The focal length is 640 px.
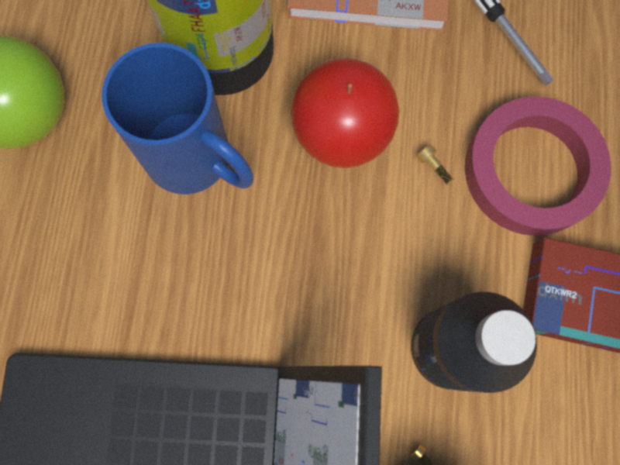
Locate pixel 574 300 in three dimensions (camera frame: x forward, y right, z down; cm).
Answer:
(47.3, 19.6, 5.0)

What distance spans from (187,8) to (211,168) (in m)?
0.122

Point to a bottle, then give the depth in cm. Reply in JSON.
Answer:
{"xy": [475, 344], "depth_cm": 37.3}

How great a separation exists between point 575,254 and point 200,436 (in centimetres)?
30.8

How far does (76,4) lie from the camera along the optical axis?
1.791 ft

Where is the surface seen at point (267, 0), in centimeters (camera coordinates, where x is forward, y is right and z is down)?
(45.3, -3.0, -16.4)

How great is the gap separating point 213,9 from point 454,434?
34.4cm

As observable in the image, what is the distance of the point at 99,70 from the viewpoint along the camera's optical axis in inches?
20.98

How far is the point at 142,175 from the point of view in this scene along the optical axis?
0.514 meters

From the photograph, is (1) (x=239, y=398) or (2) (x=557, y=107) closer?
(1) (x=239, y=398)

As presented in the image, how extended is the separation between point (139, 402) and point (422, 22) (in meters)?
0.380

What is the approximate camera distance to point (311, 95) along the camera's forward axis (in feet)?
1.502

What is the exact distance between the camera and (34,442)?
1.496 ft

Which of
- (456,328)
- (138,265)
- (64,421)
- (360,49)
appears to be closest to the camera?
(456,328)

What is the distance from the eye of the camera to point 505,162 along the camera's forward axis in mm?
523

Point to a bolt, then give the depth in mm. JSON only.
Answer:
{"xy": [434, 163], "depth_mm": 510}

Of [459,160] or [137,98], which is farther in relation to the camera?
[459,160]

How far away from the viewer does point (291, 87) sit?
1.750 feet

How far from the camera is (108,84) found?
41.0 centimetres

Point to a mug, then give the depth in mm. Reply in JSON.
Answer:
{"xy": [166, 108], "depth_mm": 505}
